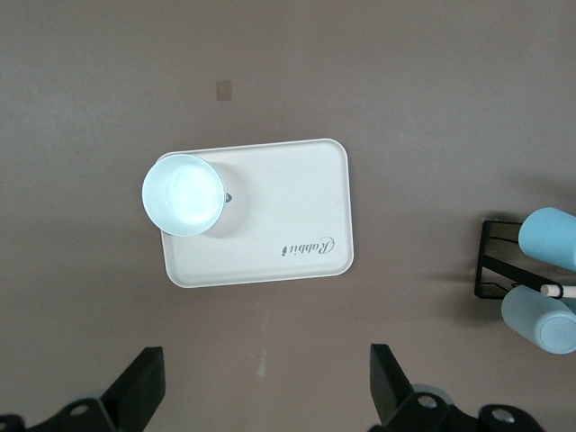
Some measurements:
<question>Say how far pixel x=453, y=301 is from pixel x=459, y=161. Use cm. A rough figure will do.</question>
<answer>23 centimeters</answer>
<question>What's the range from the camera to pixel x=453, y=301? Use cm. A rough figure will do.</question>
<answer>58 centimeters</answer>
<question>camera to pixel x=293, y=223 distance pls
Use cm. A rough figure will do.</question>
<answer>56 centimeters</answer>
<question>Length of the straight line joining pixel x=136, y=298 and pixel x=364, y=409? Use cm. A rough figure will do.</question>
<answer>44 centimeters</answer>
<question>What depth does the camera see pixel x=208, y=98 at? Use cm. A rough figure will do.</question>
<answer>54 centimeters</answer>
